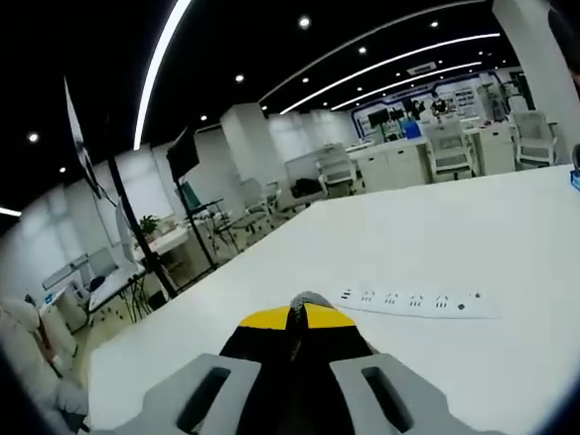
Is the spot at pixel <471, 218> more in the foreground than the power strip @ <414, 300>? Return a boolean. false
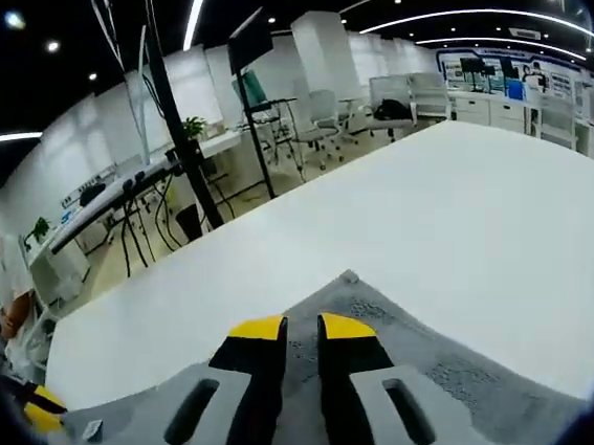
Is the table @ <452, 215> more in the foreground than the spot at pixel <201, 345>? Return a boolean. false
